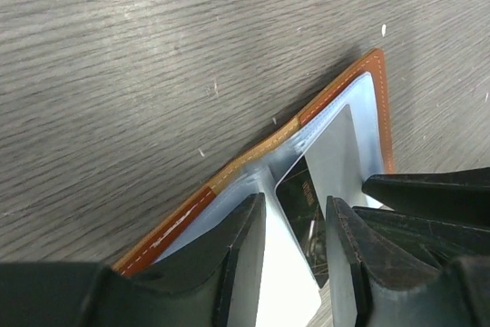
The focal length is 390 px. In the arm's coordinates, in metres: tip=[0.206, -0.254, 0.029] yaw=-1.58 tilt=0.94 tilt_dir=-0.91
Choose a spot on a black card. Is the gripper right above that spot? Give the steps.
Black card: pixel (296, 193)
Spot straight below the gripper: (266, 192)
Offset right in the picture ≈ 0.016 m
Offset up in the picture ≈ -0.005 m
Picture right, in the arm's axes = (cos(yaw), sin(yaw)) = (cos(-1.58), sin(-1.58)) = (-0.009, -1.000)
Picture up, in the arm's axes = (-sin(yaw), cos(yaw)) = (1.000, -0.009)
Move = offset right · picture right + offset up · picture up = 0.016 · (-0.009, -1.000) + (-0.005) · (1.000, -0.009) = (-0.005, -0.016) m
Goal = tip + move = (0.206, -0.254) + (-0.005, -0.016) = (0.201, -0.270) m
Distance to move = √((-0.005)² + (-0.016)²) = 0.017 m
Lined up (within 0.02 m)? 0.017 < 0.02, so yes
